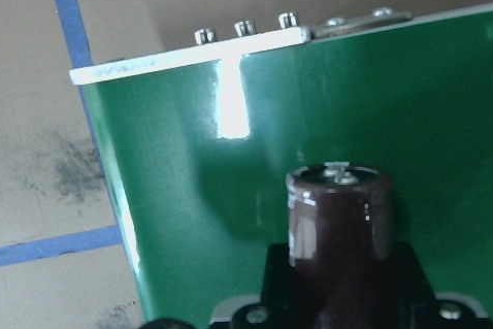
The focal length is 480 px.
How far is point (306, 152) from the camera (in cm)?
16.1
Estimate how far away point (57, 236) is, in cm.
24.2
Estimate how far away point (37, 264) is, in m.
0.245
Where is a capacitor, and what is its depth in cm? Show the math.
Pixel: (340, 200)
Endpoints: (288, 256), (388, 253)
Apparent size = sqrt((388 - 288)^2 + (256 - 253)^2) = 100 px
Actual size ≈ 2.9 cm
Distance from the camera = focal length * actual size / apparent size = 480 * 2.9 / 100 = 13.9 cm
